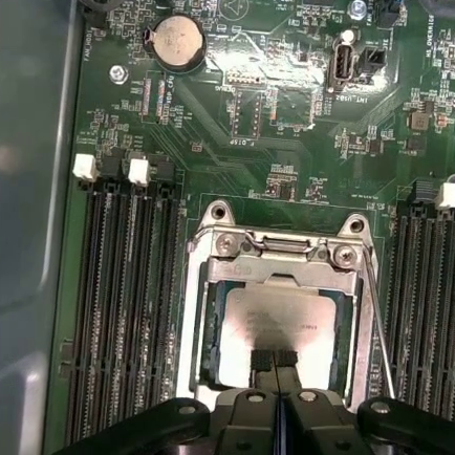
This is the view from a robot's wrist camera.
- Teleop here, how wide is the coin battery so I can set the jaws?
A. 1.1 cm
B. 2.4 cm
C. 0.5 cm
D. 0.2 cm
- B.
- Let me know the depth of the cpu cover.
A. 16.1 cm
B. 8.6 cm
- A.
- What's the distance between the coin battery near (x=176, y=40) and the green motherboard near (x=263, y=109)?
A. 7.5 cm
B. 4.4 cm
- B.
